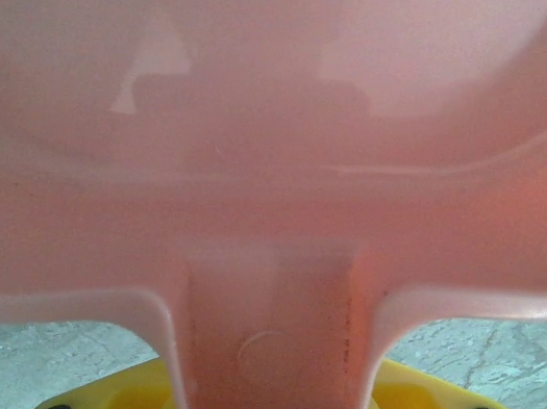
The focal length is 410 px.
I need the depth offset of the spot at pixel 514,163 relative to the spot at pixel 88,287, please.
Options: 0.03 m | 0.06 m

0.03 m

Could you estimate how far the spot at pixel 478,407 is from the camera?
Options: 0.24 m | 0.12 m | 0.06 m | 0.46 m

0.06 m

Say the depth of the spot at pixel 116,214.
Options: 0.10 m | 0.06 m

0.06 m

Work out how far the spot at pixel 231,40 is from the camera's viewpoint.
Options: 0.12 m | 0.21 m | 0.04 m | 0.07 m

0.07 m

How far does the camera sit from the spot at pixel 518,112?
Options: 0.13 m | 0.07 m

0.07 m

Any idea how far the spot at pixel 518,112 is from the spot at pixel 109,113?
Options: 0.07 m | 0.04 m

0.07 m

